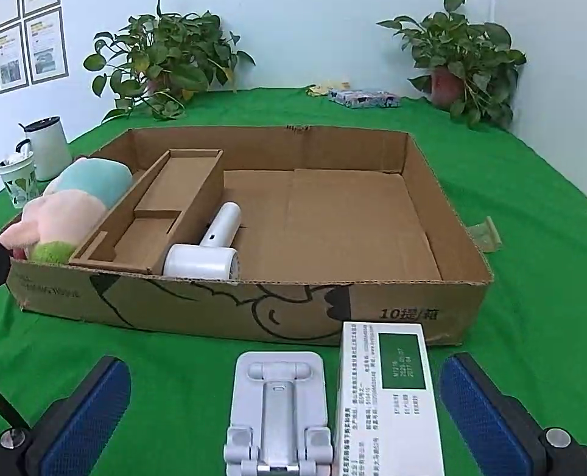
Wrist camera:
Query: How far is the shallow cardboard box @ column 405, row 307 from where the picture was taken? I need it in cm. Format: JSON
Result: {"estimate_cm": 26.8}
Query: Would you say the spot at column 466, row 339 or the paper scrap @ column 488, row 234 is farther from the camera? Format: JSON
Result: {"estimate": "paper scrap @ column 488, row 234"}
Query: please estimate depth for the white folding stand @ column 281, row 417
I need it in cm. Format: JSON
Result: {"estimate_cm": 22.1}
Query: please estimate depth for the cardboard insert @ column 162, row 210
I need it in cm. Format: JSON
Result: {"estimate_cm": 39.2}
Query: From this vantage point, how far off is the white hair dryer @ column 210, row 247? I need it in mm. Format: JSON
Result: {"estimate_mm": 320}
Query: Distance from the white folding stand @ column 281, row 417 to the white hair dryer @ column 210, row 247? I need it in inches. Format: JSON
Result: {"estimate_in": 6.3}
